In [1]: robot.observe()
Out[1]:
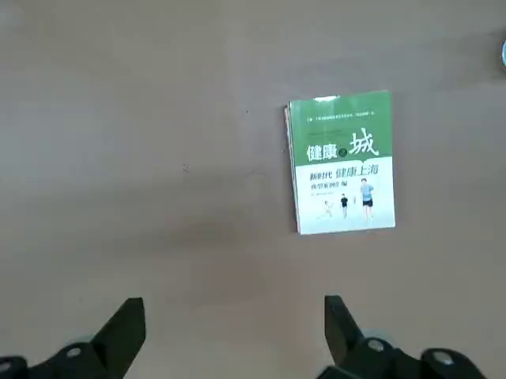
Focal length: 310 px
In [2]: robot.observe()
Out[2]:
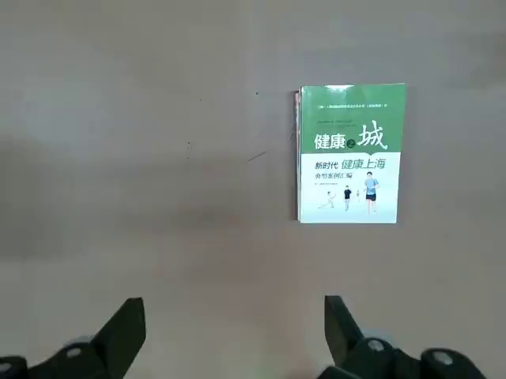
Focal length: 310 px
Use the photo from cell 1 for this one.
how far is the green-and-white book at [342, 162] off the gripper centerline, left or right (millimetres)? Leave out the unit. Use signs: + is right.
+161
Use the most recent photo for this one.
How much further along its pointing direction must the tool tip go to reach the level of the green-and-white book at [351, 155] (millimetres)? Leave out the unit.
384
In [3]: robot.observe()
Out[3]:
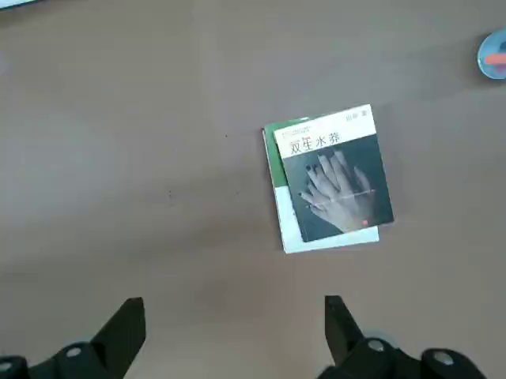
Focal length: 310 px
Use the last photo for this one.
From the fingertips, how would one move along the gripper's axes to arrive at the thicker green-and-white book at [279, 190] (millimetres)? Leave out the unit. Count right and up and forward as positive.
+53, +8, +405
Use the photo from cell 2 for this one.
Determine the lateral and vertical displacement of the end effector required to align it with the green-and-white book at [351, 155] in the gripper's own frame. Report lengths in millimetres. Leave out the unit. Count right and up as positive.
+175, +73
